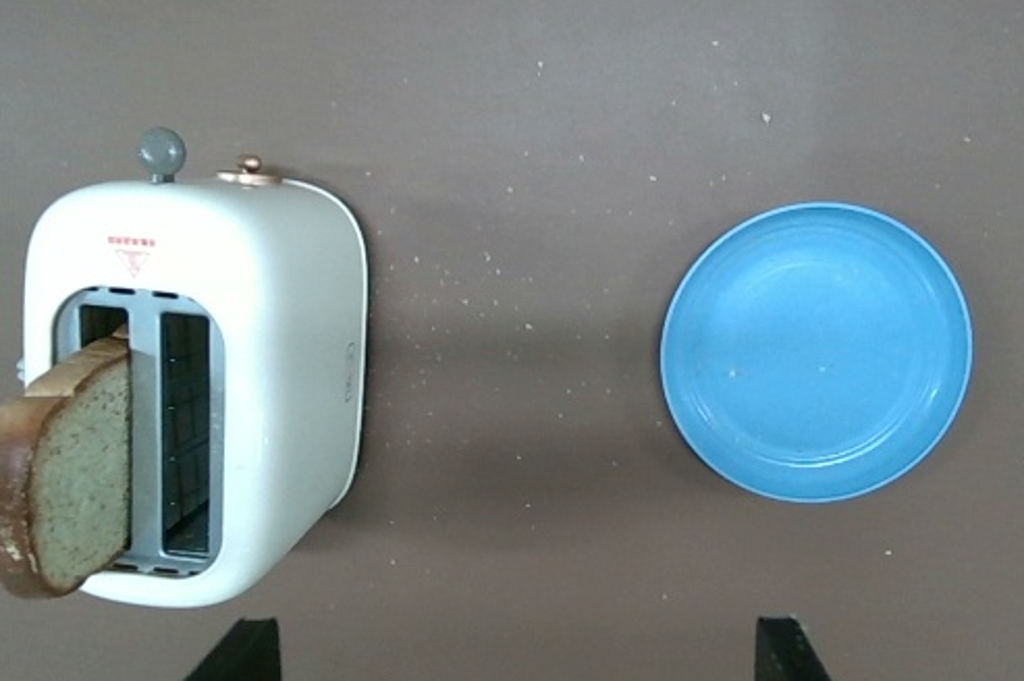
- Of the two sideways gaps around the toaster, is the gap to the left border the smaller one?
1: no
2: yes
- 2
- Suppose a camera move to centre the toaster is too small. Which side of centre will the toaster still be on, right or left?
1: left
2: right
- 1
